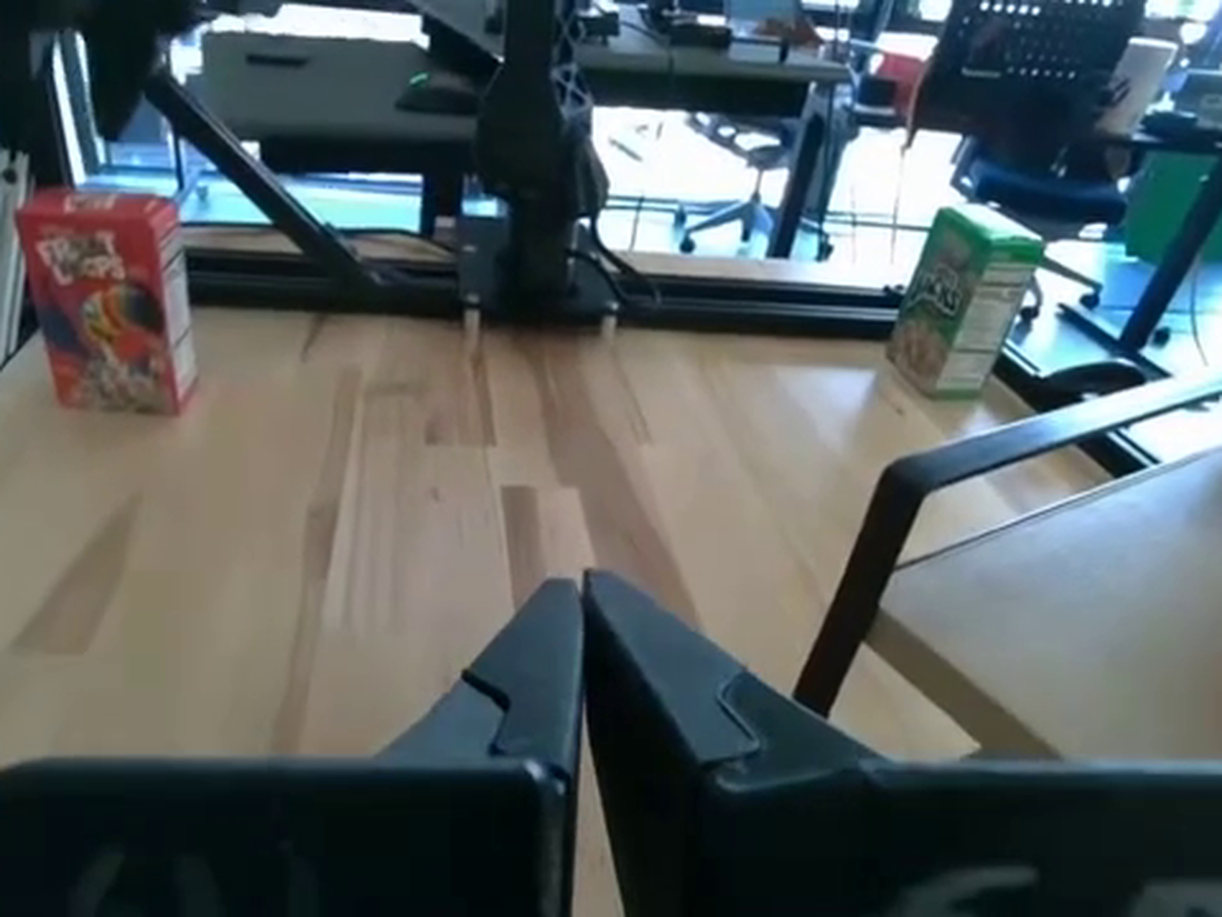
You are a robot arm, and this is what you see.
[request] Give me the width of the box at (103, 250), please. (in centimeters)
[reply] roughly 8.3 centimeters
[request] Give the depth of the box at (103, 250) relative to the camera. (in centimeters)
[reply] I'd estimate 44.4 centimeters.
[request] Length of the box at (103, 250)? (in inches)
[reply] Approximately 4.9 inches.
